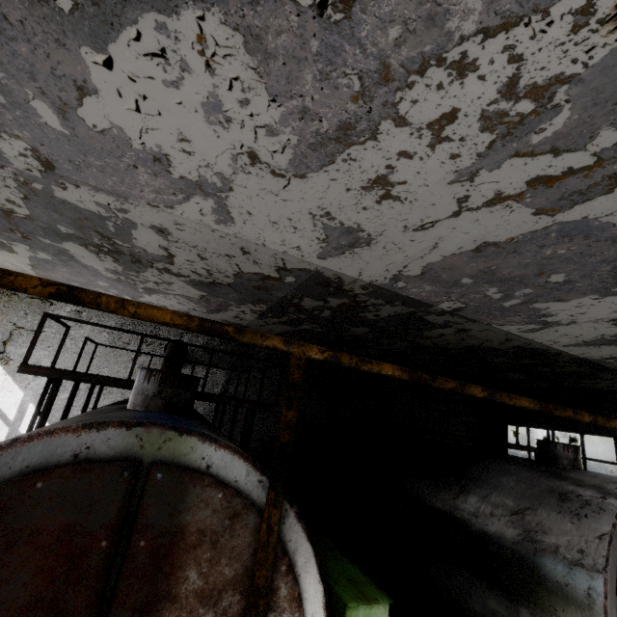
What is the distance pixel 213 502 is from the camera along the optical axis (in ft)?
7.98

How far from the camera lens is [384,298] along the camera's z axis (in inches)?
303

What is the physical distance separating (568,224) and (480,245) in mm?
1084

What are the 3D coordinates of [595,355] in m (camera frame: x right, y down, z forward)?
(8.70, 1.42, 9.36)

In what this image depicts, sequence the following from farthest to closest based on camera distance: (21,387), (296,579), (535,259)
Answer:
(21,387) → (535,259) → (296,579)

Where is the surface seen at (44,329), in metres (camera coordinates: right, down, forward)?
(-9.89, 0.78, 11.57)

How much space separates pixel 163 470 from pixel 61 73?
4057 millimetres

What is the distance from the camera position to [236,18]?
250 centimetres

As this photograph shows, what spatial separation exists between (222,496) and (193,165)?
13.1 ft

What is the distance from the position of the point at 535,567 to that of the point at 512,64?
265 inches

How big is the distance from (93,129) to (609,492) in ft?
30.4

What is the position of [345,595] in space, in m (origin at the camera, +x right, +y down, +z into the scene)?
(0.34, 2.65, 2.85)

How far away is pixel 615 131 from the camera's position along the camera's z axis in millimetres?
2873

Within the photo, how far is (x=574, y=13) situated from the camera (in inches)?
84.4

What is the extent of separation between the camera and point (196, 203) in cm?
508

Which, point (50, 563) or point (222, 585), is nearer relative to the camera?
point (50, 563)

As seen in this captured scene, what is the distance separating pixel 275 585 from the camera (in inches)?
97.8

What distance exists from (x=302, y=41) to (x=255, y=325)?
1079 centimetres

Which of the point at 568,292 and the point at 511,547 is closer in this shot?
the point at 511,547

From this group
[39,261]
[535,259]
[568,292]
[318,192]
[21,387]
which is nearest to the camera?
[318,192]

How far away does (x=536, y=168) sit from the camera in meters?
3.39

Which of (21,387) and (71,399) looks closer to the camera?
(71,399)

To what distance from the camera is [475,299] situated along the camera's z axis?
6.89m
